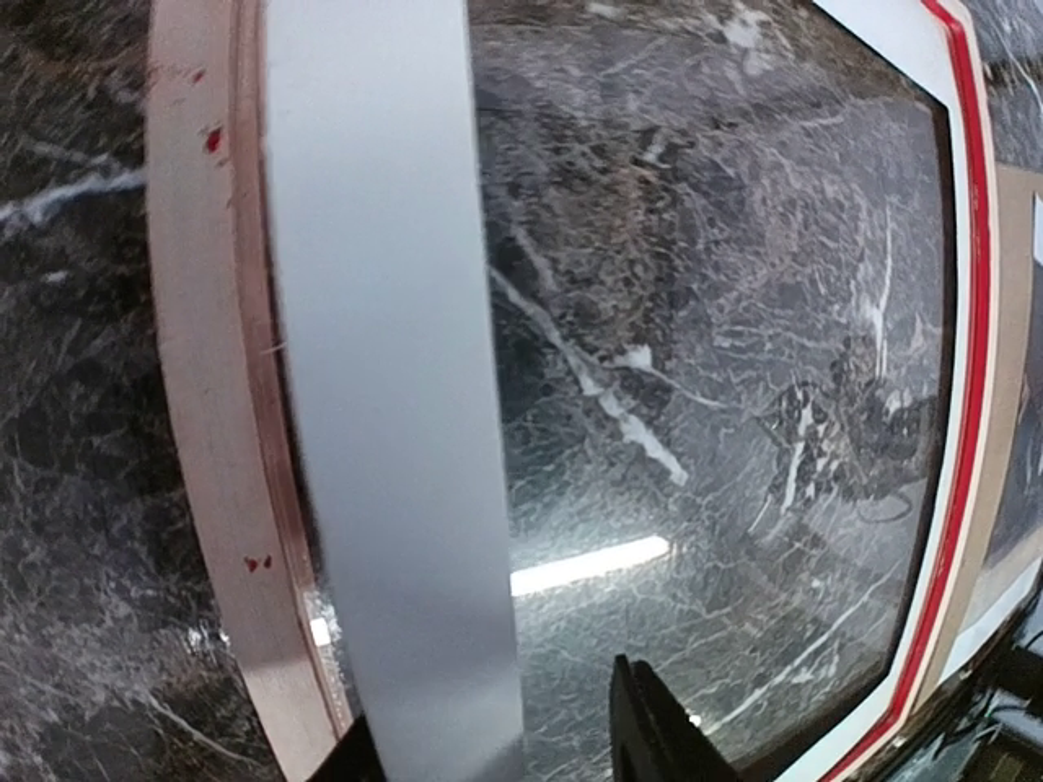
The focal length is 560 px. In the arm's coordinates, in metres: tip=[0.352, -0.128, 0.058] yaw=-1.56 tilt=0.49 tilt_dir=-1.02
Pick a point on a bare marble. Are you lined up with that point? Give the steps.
Bare marble: at (714, 188)
Spot straight below the gripper: (445, 587)
Gap right in the picture: about 0.081 m
Gap up in the picture: about 0.100 m
Picture right, in the arm's axes = (cos(yaw), sin(yaw)) = (cos(-1.56), sin(-1.56)) = (0.011, -1.000)
Picture up, in the arm's axes = (-sin(yaw), cos(yaw)) = (1.000, 0.011)
Move = gap right * picture right + gap up * picture up = 0.081 * (0.011, -1.000) + 0.100 * (1.000, 0.011) = (0.101, -0.080) m
New position = tip + move = (0.352, -0.128) + (0.101, -0.080) = (0.453, -0.208) m
Length of the move = sqrt(0.101^2 + (-0.080)^2) = 0.129 m
Lined up (within 0.02 m)? 0.129 >= 0.02, so no
